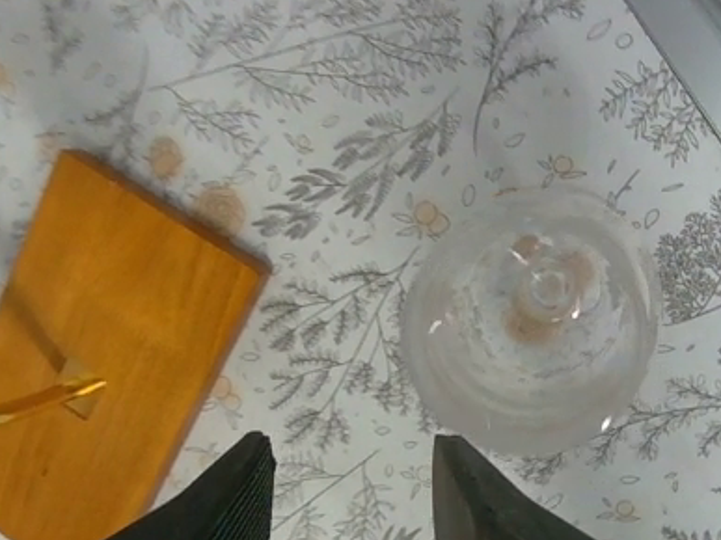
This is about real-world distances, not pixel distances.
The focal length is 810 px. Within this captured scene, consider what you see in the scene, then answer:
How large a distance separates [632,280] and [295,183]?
0.160 meters

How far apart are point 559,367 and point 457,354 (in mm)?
47

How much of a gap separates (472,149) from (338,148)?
0.062 metres

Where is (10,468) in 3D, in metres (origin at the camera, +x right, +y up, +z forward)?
(-0.192, -0.109, 0.429)

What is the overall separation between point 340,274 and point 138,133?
0.125 m

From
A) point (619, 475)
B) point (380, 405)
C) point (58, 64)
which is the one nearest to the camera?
point (619, 475)

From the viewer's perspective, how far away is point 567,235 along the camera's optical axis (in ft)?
1.173

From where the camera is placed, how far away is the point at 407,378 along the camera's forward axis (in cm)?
38.3

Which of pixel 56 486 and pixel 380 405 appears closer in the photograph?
pixel 380 405

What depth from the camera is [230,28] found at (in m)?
0.390

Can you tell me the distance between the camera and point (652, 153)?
34.5cm

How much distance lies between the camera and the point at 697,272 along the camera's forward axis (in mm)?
344

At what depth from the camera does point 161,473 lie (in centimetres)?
41.2

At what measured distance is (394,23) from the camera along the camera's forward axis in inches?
14.54

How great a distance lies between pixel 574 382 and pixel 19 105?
0.313 meters

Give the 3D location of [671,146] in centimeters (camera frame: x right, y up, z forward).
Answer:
(13.0, 5.1, 34.3)

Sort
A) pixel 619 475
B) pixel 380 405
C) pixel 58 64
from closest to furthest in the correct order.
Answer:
pixel 619 475
pixel 380 405
pixel 58 64

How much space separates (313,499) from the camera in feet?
1.323

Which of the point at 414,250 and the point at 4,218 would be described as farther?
the point at 4,218

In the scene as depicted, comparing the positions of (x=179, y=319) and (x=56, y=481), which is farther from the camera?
(x=56, y=481)

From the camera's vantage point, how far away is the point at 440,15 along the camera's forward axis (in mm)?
364

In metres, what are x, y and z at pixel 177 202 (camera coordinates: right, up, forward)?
(-0.091, 0.033, 0.407)

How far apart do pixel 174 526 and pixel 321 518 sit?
0.323m
